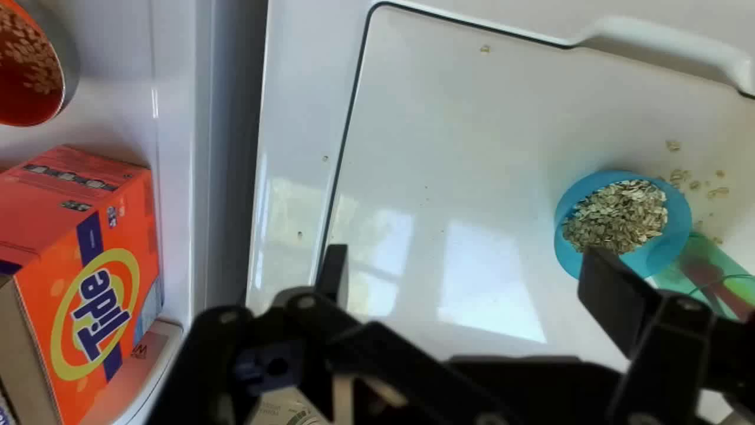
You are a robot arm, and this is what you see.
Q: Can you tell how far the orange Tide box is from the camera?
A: approx. 394mm
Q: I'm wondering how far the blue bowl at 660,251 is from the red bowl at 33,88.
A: approx. 630mm
